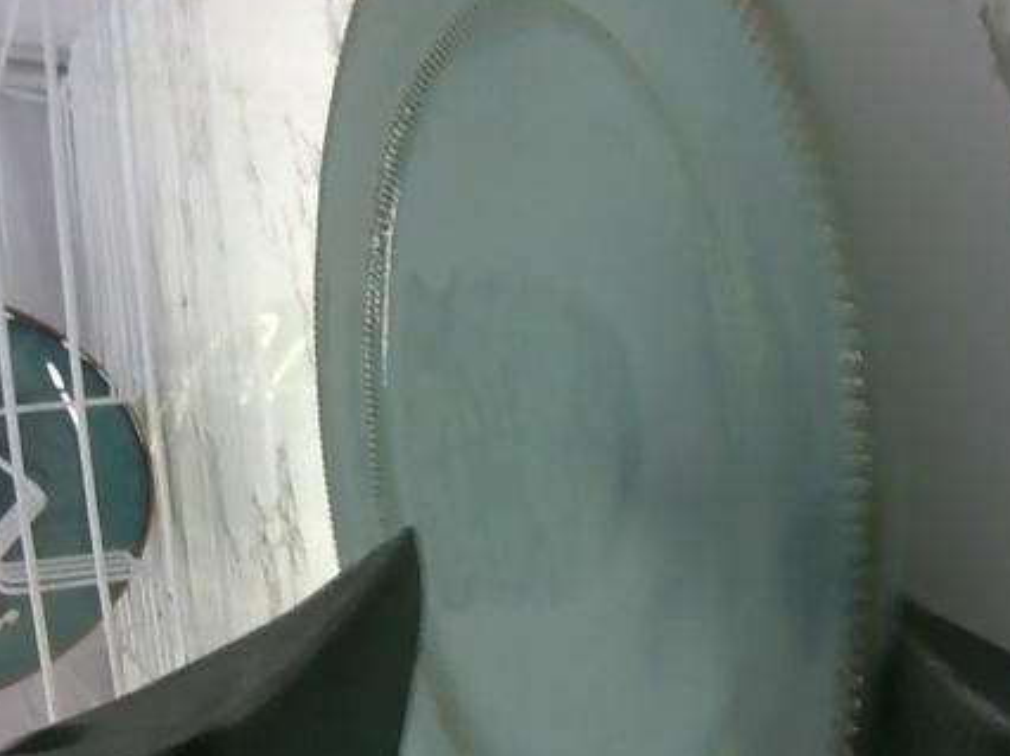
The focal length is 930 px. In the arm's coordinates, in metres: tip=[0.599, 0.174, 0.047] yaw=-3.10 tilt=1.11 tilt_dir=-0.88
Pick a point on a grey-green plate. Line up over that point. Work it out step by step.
Grey-green plate: at (579, 404)
Going straight down, the gripper lands at: (705, 541)
Error right in the picture: about -0.039 m
Error up in the picture: about 0.023 m
Picture right, in the arm's axes = (cos(yaw), sin(yaw)) = (cos(-3.10), sin(-3.10)) = (-0.999, -0.042)
Picture up, in the arm's axes = (-sin(yaw), cos(yaw)) = (0.042, -0.999)
Move = error right * picture right + error up * picture up = -0.039 * (-0.999, -0.042) + 0.023 * (0.042, -0.999) = (0.040, -0.021) m
New position = tip + move = (0.599, 0.174) + (0.040, -0.021) = (0.639, 0.153) m
Length of the move = sqrt(0.040^2 + (-0.021)^2) = 0.045 m
Lined up before the move (within 0.02 m)? 0.045 >= 0.02, so no
